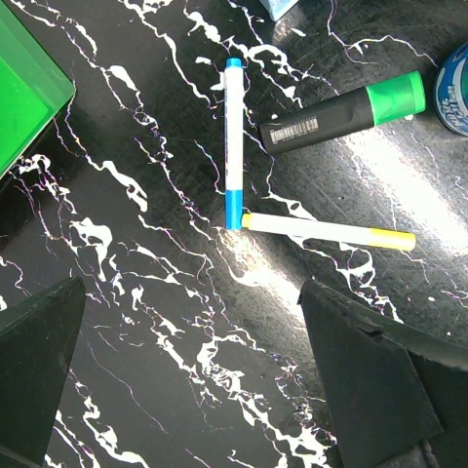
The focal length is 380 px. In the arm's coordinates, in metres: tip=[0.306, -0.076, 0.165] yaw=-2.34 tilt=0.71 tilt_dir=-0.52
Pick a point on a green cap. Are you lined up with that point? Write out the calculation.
Green cap: at (397, 97)
Where the gripper would land, going straight down: (236, 230)
Gap right in the image ≈ 0.103 m
Gap up in the image ≈ 0.092 m
Image right, in the arm's axes = (cos(yaw), sin(yaw)) = (cos(-2.34), sin(-2.34)) = (-0.696, -0.718)
Image up, in the arm's axes = (-sin(yaw), cos(yaw)) = (0.718, -0.696)
Move = gap right × image right + gap up × image up = 0.103 × (-0.696, -0.718) + 0.092 × (0.718, -0.696) = (-0.006, -0.138) m
Goal = tip + move = (0.306, -0.076) + (-0.006, -0.138) = (0.300, -0.214) m
Length of the move = √((-0.006)² + (-0.138)²) = 0.138 m
Lined up (within 0.02 m)? 0.138 ≥ 0.02, so no
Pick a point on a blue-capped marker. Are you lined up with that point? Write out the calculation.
Blue-capped marker: at (234, 75)
Where the gripper would land, going straight down: (236, 230)
Gap right in the image ≈ -0.005 m
Gap up in the image ≈ 0.111 m
Image right, in the arm's axes = (cos(yaw), sin(yaw)) = (cos(-2.34), sin(-2.34)) = (-0.696, -0.718)
Image up, in the arm's axes = (-sin(yaw), cos(yaw)) = (0.718, -0.696)
Move = gap right × image right + gap up × image up = -0.005 × (-0.696, -0.718) + 0.111 × (0.718, -0.696) = (0.083, -0.074) m
Goal = tip + move = (0.306, -0.076) + (0.083, -0.074) = (0.389, -0.150) m
Length of the move = √(0.083² + (-0.074)²) = 0.111 m
Lined up (within 0.02 m)? 0.111 ≥ 0.02, so no
